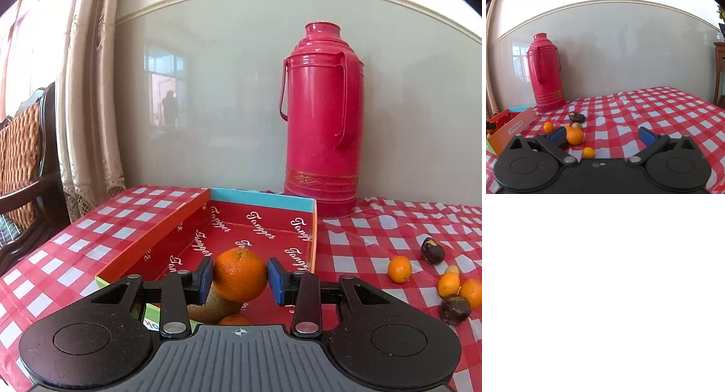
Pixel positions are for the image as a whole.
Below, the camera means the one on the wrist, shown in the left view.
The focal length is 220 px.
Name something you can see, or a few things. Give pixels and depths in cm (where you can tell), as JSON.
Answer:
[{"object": "orange", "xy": [240, 274], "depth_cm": 12.7}, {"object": "tan fruit", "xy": [214, 307], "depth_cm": 15.8}, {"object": "open red box", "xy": [168, 229], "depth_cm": 25.9}, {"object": "tall red thermos", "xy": [321, 121], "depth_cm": 32.2}, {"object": "wooden chair", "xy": [27, 169]}]

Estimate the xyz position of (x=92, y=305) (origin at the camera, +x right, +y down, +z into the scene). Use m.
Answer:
(-0.054, 0.035, 0.063)

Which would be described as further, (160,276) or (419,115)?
(419,115)

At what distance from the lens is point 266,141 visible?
0.51 meters

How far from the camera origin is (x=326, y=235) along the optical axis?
0.33m

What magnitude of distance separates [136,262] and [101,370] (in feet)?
0.60

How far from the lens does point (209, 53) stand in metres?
0.45

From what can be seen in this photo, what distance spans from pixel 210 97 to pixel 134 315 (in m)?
0.52

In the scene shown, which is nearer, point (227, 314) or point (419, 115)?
point (227, 314)

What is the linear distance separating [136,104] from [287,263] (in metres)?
0.57

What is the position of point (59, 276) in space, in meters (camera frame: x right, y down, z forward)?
(-0.244, 0.091, 0.220)

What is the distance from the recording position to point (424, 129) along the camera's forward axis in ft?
1.28

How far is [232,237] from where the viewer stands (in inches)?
12.78

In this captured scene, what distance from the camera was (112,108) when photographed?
0.50 metres

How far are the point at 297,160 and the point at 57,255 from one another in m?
0.43

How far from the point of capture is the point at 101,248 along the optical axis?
29.0 centimetres

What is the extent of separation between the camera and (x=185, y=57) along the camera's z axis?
464 millimetres

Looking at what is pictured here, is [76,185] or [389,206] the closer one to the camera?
[389,206]
